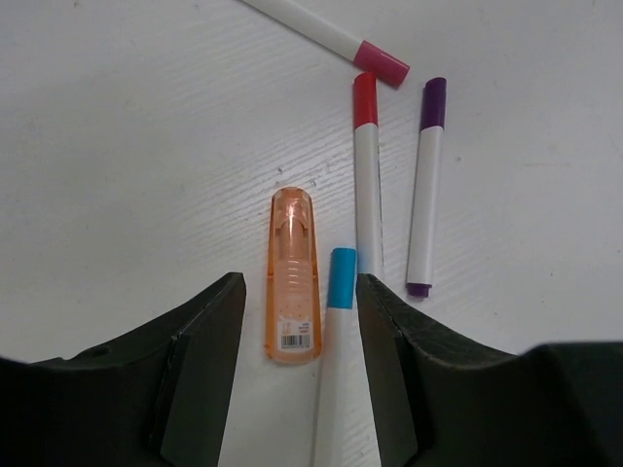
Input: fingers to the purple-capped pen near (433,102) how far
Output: I estimate 13.4 cm.
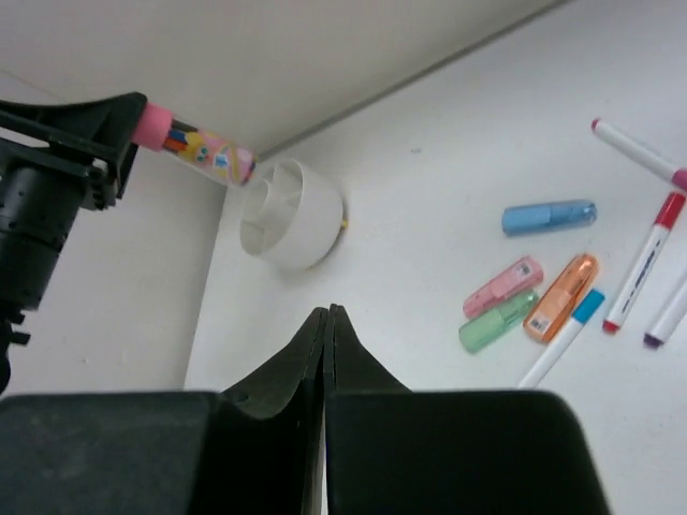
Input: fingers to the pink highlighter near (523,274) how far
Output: I estimate 30.7 cm.
